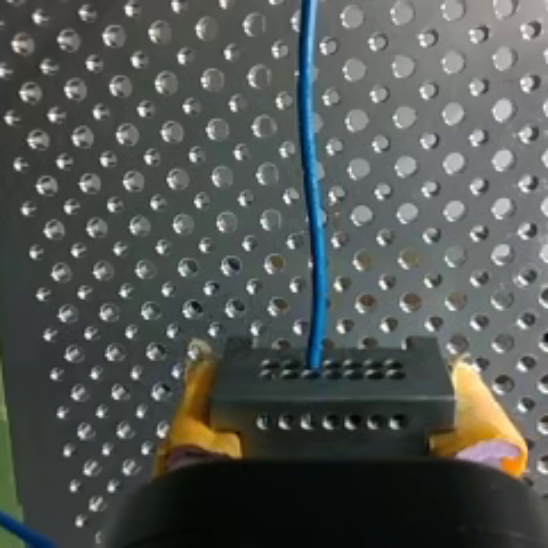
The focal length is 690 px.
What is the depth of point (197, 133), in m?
0.296
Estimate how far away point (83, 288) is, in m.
0.321
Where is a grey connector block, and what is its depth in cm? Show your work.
Pixel: (334, 393)
Edge pixels: (211, 397), (453, 397)
Span in the image = 453 - 211 = 242 px
Physical span ≈ 4.1 cm
Depth = focal length · physical span / span in the image = 690 · 4.1 / 242 = 11.7 cm
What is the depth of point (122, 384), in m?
0.331
